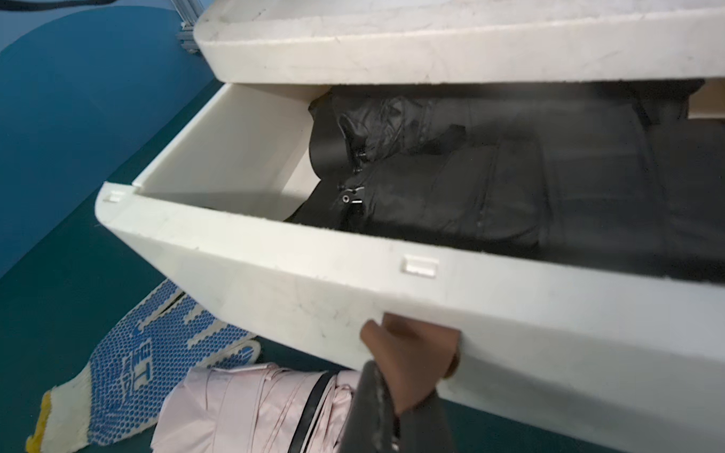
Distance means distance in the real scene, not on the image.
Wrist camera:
Going straight from the spot at (522,326) to the spot at (487,73) covers 79 mm.
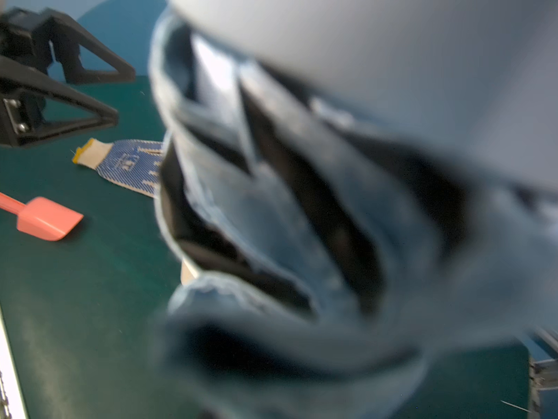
Going straight from the spot at (67,392) to the spot at (126,28) covers 751 mm.
